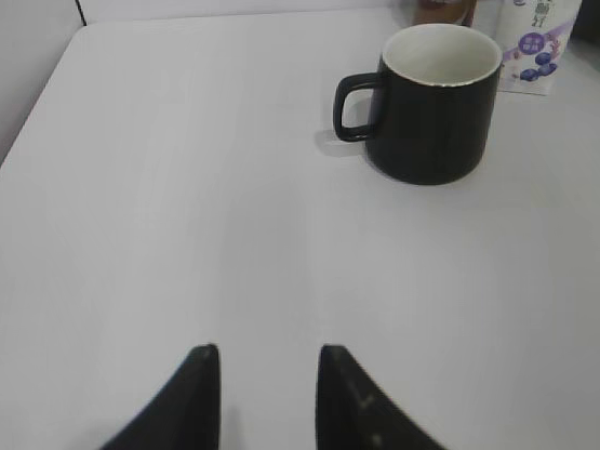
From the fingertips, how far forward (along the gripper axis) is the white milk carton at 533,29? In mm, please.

Still 363 millimetres.

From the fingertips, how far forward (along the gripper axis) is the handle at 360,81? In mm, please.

Still 293 millimetres.

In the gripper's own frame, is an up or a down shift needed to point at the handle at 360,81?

Go up.

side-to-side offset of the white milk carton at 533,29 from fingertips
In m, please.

It's 0.219 metres to the right.

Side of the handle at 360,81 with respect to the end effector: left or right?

From what I can see, right.

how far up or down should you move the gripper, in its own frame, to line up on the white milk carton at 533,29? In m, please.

You'd move 0.077 metres up.

